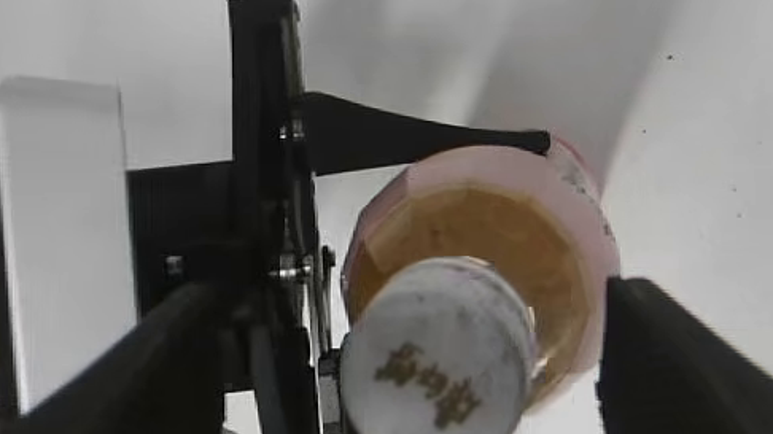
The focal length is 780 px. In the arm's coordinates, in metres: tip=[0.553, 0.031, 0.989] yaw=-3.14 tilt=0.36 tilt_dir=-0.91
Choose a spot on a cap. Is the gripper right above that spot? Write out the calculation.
Cap: pixel (441, 366)
Spot straight below the gripper: (414, 339)
Offset right in the image ≈ 0.005 m
Offset up in the image ≈ -0.002 m
Image right, in the arm's axes = (cos(yaw), sin(yaw)) = (cos(-3.14), sin(-3.14)) = (-1.000, -0.002)
Image up, in the arm's axes = (-sin(yaw), cos(yaw)) = (0.002, -1.000)
Move = offset right × image right + offset up × image up = 0.005 × (-1.000, -0.002) + (-0.002) × (0.002, -1.000) = (-0.005, 0.002) m
New position = tip + move = (0.553, 0.031) + (-0.005, 0.002) = (0.548, 0.033) m
Length of the move = √((-0.005)² + 0.002²) = 0.005 m
Lined up (within 0.02 m)? 0.005 < 0.02, so yes
